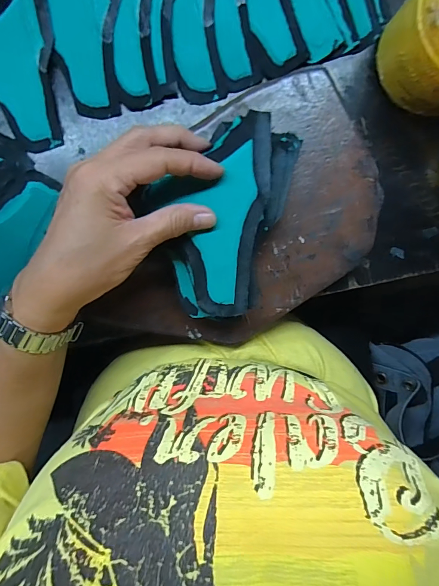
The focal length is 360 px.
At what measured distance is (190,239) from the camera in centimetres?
25.6

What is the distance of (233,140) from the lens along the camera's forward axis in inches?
9.97

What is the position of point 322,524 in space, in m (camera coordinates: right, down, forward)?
(0.050, 0.112, 0.178)

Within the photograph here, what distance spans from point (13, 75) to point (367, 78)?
0.302 metres

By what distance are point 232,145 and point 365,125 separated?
143 mm

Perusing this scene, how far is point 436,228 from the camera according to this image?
0.330m

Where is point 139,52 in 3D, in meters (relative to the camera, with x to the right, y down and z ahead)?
(-0.067, -0.201, 0.292)

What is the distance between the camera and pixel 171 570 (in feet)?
0.530

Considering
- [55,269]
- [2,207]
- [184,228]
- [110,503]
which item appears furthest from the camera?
[2,207]

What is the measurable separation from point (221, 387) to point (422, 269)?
21.4 cm

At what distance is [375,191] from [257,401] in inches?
7.91

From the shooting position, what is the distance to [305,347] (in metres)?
0.345

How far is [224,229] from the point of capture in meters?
0.251

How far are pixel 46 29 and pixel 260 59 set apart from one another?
17.9 cm

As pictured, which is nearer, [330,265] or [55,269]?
[55,269]

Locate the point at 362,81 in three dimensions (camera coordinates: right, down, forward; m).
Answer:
(0.126, -0.187, 0.317)

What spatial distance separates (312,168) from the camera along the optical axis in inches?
11.84

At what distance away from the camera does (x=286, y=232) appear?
1.002 feet

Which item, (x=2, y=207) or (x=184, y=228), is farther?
(x=2, y=207)

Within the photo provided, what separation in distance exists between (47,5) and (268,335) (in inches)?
13.25

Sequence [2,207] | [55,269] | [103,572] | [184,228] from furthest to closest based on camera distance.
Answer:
[2,207]
[184,228]
[55,269]
[103,572]

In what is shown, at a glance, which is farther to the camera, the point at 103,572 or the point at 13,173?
the point at 13,173

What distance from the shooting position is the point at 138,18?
28.6 cm
